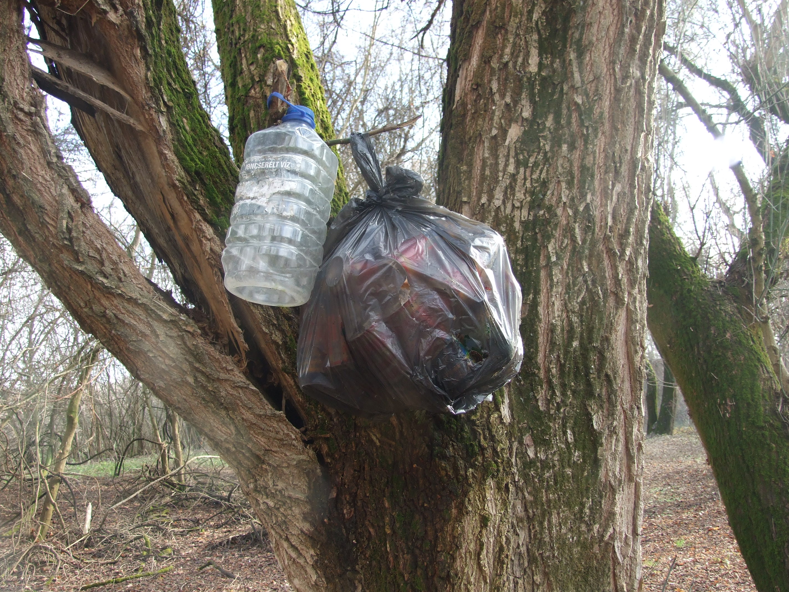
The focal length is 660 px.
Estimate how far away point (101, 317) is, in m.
0.94
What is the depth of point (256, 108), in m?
1.19
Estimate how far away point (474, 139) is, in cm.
111.7
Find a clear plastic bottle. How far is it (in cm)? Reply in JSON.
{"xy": [280, 213], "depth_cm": 100.2}
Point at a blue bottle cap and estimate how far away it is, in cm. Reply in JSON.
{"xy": [294, 111], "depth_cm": 105.3}
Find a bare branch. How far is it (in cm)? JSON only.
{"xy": [376, 131], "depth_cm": 110.4}
